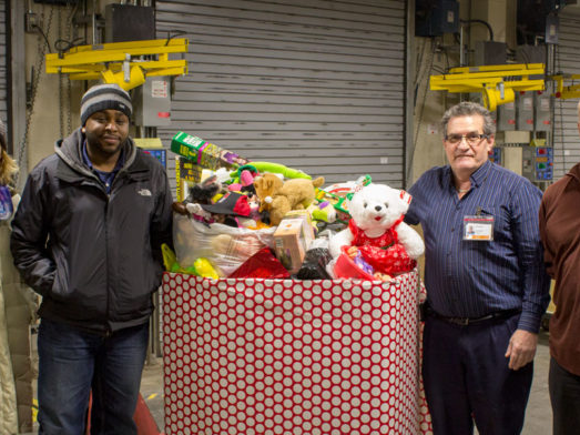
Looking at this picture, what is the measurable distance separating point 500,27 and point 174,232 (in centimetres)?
641

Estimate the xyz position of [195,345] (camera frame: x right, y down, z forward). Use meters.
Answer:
(-0.36, 0.49, 2.46)

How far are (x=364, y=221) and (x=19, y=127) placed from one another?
341 cm

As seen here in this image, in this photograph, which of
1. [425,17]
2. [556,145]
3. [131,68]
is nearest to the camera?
[131,68]

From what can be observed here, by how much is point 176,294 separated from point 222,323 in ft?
0.78

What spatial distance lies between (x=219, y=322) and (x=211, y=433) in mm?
454

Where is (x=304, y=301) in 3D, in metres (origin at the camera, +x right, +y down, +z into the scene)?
(0.05, 0.30, 2.30)

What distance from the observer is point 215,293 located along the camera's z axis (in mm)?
2387

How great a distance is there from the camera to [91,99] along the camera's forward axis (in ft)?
8.14

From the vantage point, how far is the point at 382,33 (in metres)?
6.97

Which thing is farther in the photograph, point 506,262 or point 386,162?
point 386,162

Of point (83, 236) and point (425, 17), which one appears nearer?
point (83, 236)

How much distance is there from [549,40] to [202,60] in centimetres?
443

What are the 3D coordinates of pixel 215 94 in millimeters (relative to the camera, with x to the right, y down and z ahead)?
(-682, -1124, 5876)

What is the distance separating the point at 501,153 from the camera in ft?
25.8

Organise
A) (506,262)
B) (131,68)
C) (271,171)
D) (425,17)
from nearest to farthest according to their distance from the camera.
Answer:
(506,262)
(271,171)
(131,68)
(425,17)

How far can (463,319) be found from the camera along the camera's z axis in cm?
243

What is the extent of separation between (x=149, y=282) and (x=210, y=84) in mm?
3633

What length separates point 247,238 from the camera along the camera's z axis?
243cm

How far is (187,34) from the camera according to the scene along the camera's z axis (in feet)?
18.5

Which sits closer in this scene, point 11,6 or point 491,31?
point 11,6

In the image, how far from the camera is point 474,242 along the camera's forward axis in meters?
2.39

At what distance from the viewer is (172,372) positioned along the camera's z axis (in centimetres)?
256
